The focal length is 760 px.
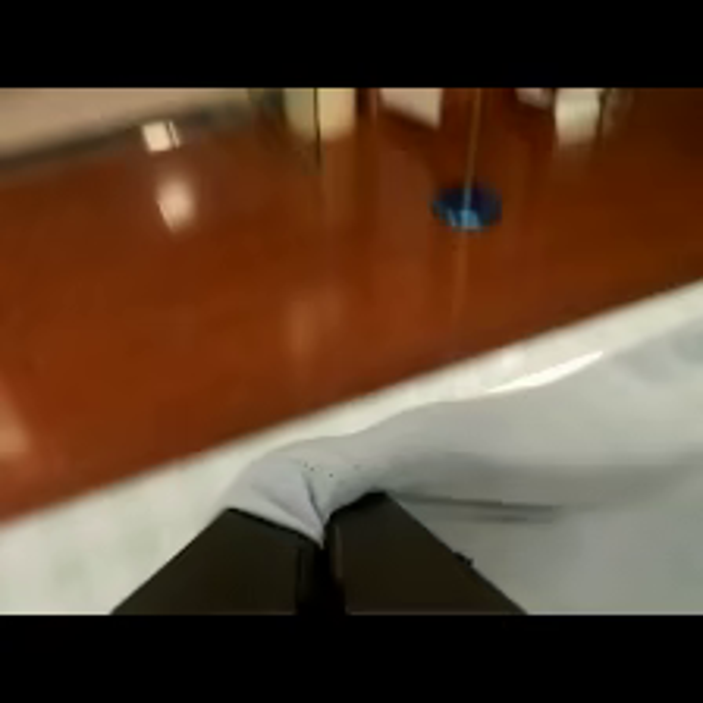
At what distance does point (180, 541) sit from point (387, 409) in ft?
0.932

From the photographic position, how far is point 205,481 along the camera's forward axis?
2.758 ft

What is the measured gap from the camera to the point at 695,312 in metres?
1.000

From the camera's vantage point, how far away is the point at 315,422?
892 millimetres

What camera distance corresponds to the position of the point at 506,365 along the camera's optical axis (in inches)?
37.17

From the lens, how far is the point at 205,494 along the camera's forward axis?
2.719 ft

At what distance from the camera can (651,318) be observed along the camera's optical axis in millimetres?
993

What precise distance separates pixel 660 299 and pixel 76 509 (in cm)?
78.9

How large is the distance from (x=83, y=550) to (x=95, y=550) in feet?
0.043

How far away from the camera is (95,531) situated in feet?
2.626

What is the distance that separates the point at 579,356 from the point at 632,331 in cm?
8.8

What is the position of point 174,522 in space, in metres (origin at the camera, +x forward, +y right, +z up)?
(0.806, -0.164, -0.170)

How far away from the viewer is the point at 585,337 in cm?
97.2

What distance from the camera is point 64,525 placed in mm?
807

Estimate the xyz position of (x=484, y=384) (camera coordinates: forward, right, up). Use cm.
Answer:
(92.5, 19.3, -2.6)

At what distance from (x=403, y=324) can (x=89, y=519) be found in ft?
1.554

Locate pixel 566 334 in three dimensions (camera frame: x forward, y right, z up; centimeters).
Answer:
(98.1, 31.1, 3.8)
